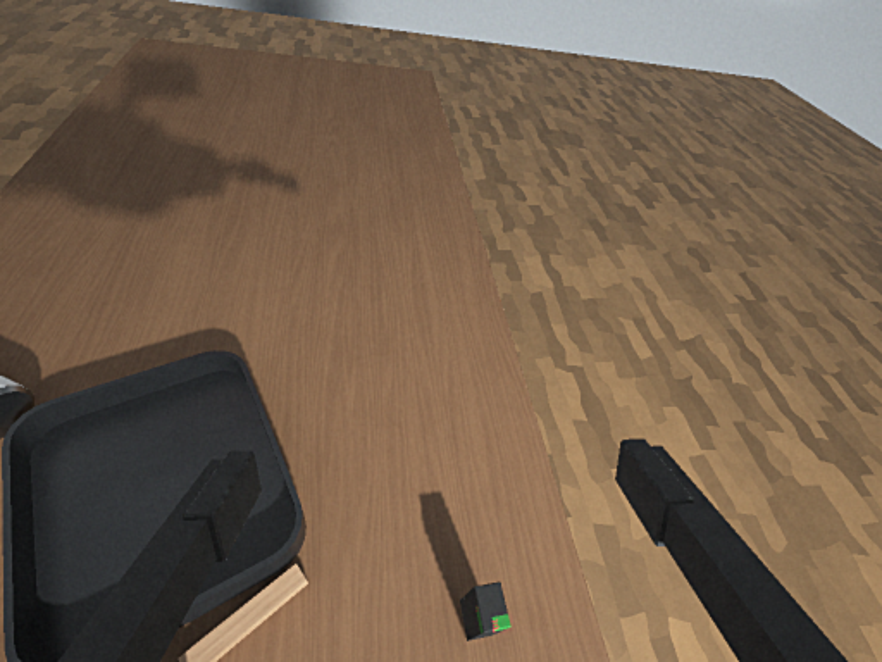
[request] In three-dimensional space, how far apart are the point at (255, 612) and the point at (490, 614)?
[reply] 17.4 centimetres
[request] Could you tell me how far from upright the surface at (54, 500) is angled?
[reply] 90°
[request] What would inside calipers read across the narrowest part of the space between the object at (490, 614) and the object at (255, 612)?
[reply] 12.4 centimetres
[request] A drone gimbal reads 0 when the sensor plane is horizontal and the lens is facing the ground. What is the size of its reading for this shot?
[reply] 41°
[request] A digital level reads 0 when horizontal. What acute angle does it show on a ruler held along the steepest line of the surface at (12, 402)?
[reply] 90°
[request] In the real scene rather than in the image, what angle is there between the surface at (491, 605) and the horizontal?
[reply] 0°
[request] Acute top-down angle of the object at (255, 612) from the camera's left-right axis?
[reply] 42°
